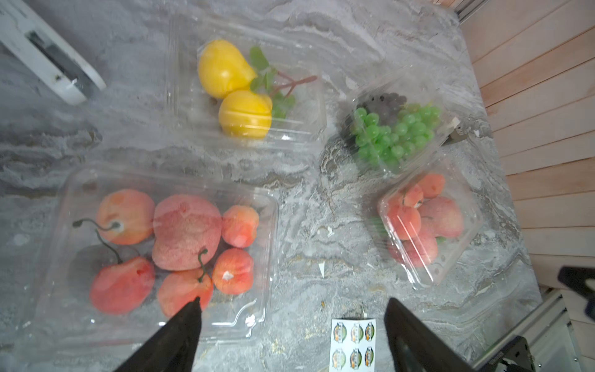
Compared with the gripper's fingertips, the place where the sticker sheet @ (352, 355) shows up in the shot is lower.
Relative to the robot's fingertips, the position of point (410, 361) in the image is lower.
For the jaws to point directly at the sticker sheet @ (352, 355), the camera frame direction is down.
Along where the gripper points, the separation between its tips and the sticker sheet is 9.3 cm.
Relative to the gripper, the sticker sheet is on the right.
